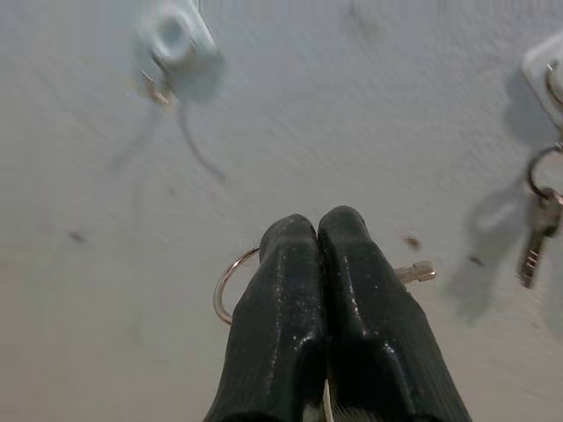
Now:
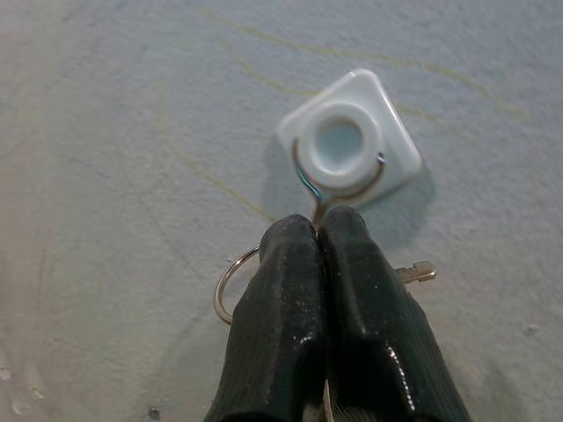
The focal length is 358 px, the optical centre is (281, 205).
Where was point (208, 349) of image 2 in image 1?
[106, 190]
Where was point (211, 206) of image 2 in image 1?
[99, 90]
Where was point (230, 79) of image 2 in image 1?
out of view
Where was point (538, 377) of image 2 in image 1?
[279, 163]
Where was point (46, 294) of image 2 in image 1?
out of view
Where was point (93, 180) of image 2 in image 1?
out of view
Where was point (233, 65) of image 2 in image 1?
out of view
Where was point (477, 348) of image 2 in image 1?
[253, 154]
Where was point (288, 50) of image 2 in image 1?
out of view
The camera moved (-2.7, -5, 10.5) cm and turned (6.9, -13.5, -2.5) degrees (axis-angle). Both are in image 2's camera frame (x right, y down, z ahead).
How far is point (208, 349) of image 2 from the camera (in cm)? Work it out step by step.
Match in image 1: (106, 190)
Lens distortion: small
Without the rotation = (106, 190) rotated by (-6.9, 13.5, 2.5) degrees = (201, 228)
Disparity in y = 228 - 349 = -121 px
Pixels from centre = 228 - 205 = 23 px
Depth = (focal length * move down - pixels from centre * move ahead) / disparity = (358 * (-5) - 23 * 10.5) / (-121) = (-1790 - 241.5) / (-121) = -2031.5 / (-121) = 16.8 cm
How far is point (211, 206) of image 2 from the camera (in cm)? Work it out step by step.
Match in image 1: (99, 90)
Lens distortion: small
Without the rotation = (99, 90) rotated by (-6.9, 13.5, 2.5) degrees = (203, 138)
Disparity in y = 138 - 206 = -68 px
Pixels from centre = 138 - 205 = -67 px
Depth = (focal length * move down - pixels from centre * move ahead) / disparity = (358 * (-5) - (-67) * 10.5) / (-68) = (-1790 - (-703.5)) / (-68) = -1086.5 / (-68) = 16.0 cm
